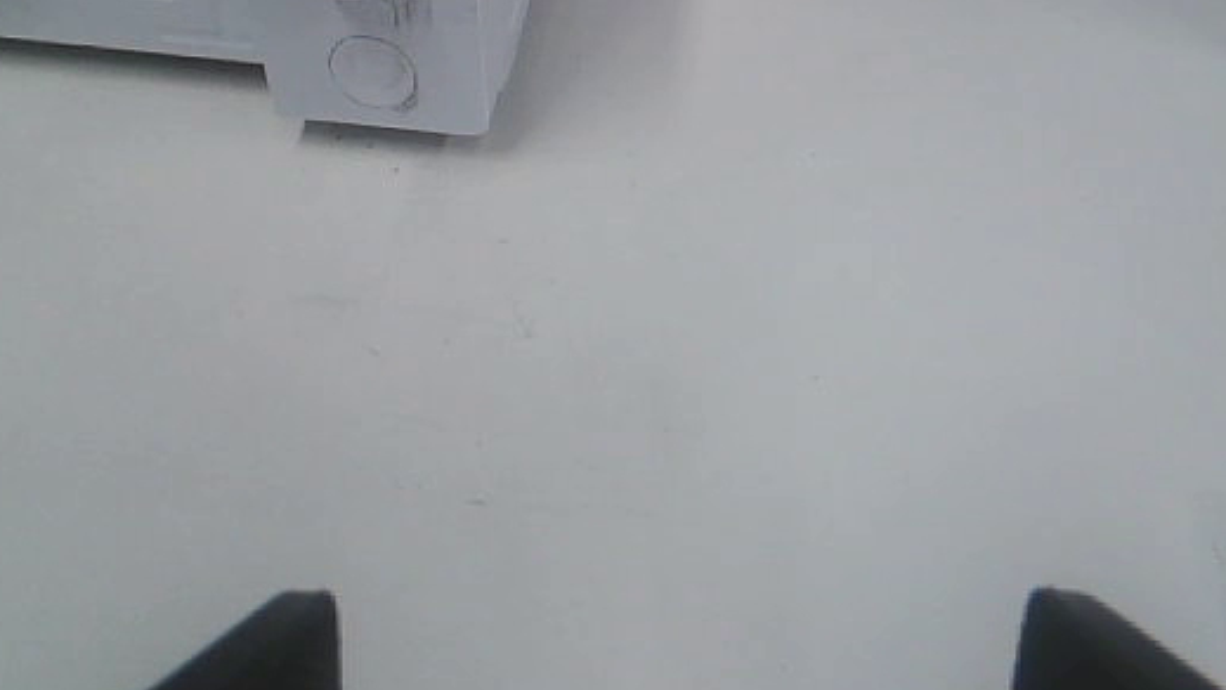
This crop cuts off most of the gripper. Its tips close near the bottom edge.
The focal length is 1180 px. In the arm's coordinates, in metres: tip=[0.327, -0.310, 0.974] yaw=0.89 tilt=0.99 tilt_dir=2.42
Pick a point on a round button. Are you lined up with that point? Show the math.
Round button: at (369, 69)
Spot straight below the gripper: below the picture
Error right in the picture ~ -0.110 m
Error up in the picture ~ 0.345 m
Picture right, in the arm's axes = (cos(yaw), sin(yaw)) = (cos(0.89), sin(0.89)) = (0.629, 0.777)
Picture up, in the arm's axes = (-sin(yaw), cos(yaw)) = (-0.777, 0.629)
Move = error right * picture right + error up * picture up = -0.110 * (0.629, 0.777) + 0.345 * (-0.777, 0.629) = (-0.337, 0.132) m
New position = tip + move = (0.327, -0.310) + (-0.337, 0.132) = (-0.010, -0.178) m
Length of the move = sqrt((-0.337)**2 + 0.132**2) = 0.362 m
Lined up (within 0.02 m)? 0.362 >= 0.02, so no
